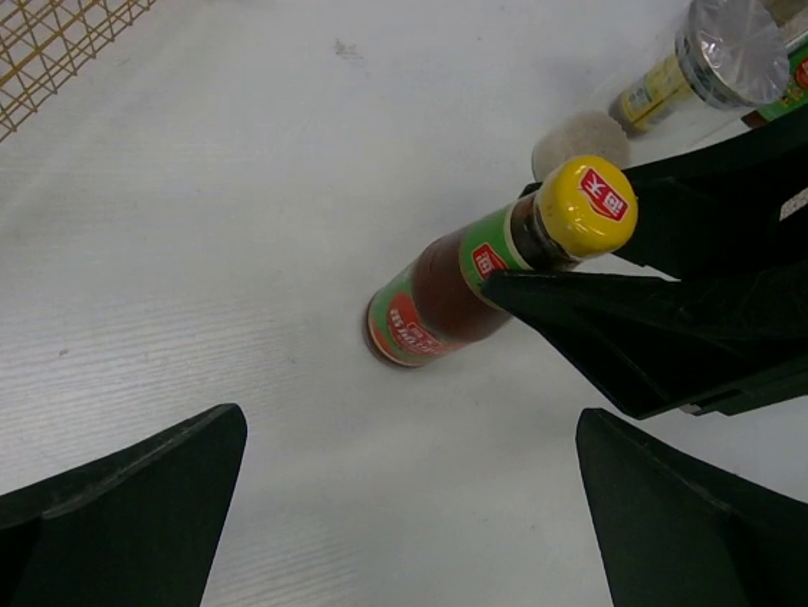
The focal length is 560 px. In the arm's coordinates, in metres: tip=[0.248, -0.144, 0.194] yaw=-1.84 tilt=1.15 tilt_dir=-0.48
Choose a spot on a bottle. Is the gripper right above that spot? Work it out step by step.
Bottle: pixel (432, 309)
Going straight down, the gripper lands at: (289, 450)
Offset right in the image ≈ 0.044 m
Offset up in the image ≈ 0.059 m
Image right, in the arm's axes = (cos(yaw), sin(yaw)) = (cos(-1.84), sin(-1.84)) = (-0.266, -0.964)
Image up, in the arm's axes = (-sin(yaw), cos(yaw)) = (0.964, -0.266)
Move = offset right · image right + offset up · image up = 0.044 · (-0.266, -0.964) + 0.059 · (0.964, -0.266) = (0.045, -0.058) m
Goal = tip + move = (0.248, -0.144) + (0.045, -0.058) = (0.293, -0.202) m
Length of the move = √(0.045² + (-0.058)²) = 0.073 m
Lined up (within 0.02 m)? 0.073 ≥ 0.02, so no
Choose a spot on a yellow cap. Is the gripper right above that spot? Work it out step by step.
Yellow cap: pixel (588, 204)
Going straight down, the gripper lands at: (289, 450)
Offset right in the image ≈ 0.056 m
Offset up in the image ≈ 0.068 m
Image right, in the arm's axes = (cos(yaw), sin(yaw)) = (cos(-1.84), sin(-1.84)) = (-0.266, -0.964)
Image up, in the arm's axes = (-sin(yaw), cos(yaw)) = (0.964, -0.266)
Move = offset right · image right + offset up · image up = 0.056 · (-0.266, -0.964) + 0.068 · (0.964, -0.266) = (0.051, -0.072) m
Goal = tip + move = (0.248, -0.144) + (0.051, -0.072) = (0.299, -0.216) m
Length of the move = √(0.051² + (-0.072)²) = 0.088 m
Lined up (within 0.02 m)? 0.088 ≥ 0.02, so no
